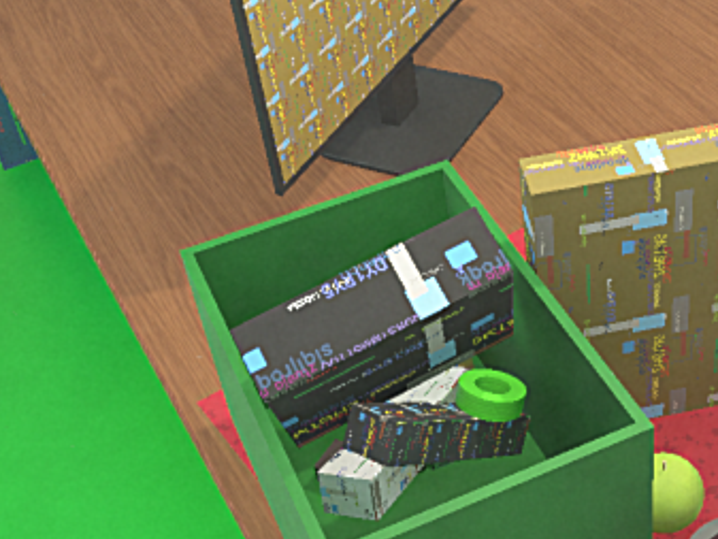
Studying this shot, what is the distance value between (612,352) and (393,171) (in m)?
0.491

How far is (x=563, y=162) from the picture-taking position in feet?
3.471

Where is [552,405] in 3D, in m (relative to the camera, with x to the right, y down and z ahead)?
(0.170, 0.120, 1.129)

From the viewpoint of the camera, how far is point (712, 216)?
3.512 ft

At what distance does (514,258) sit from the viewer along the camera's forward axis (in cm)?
109.8

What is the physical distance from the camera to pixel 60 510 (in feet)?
6.767

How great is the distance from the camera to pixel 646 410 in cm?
121.8

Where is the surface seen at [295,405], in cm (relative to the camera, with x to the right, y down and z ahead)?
(-4.7, 10.1, 97.0)

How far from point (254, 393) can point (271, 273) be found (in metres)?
0.208

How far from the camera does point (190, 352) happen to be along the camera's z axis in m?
1.394

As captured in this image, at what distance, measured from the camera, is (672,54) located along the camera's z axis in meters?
1.696

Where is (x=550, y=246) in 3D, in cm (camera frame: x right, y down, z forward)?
(16.0, -2.0, 107.1)

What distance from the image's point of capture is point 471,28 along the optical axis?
5.938 ft

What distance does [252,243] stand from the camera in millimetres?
1182
